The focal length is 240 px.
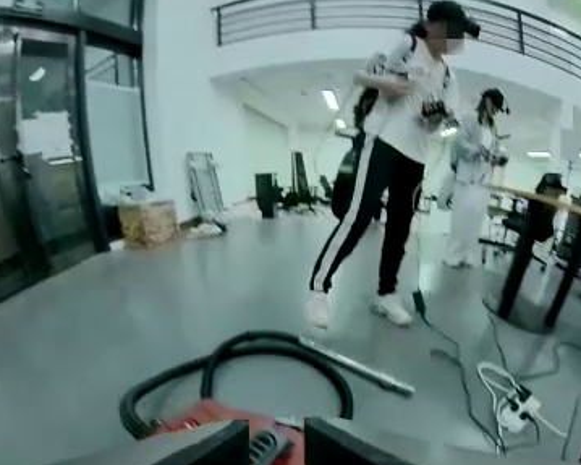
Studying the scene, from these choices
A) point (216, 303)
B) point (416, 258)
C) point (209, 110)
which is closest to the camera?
point (216, 303)

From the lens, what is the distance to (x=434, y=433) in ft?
1.810

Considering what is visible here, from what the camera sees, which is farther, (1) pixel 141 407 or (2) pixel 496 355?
(2) pixel 496 355

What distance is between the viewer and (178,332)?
104.2cm

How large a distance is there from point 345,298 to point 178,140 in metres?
3.041

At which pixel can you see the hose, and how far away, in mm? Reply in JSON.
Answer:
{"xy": [238, 347], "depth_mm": 932}

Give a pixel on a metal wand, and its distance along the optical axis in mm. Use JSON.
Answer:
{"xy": [358, 368], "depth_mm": 843}

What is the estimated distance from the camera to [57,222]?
184.9 cm

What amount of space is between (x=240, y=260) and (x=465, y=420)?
1.920 metres

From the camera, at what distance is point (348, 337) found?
1.072 m

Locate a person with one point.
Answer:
(397, 164)

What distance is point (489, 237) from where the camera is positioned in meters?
3.335

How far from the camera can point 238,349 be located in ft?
3.012

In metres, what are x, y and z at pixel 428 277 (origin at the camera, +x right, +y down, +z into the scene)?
(1.135, 0.326, 1.856)

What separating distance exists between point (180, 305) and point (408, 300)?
1.437 meters

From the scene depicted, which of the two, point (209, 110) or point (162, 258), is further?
point (209, 110)

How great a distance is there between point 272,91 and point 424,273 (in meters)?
4.745

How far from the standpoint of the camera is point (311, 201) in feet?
22.832

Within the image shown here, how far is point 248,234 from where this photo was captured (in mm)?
3120

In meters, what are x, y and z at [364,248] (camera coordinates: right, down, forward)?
(0.794, 0.155, 2.581)
